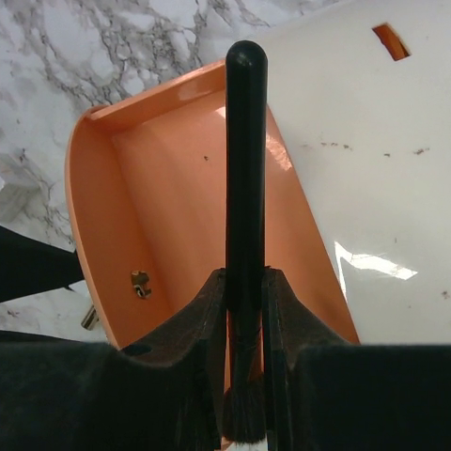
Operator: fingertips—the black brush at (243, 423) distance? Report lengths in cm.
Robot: ~5.3 centimetres
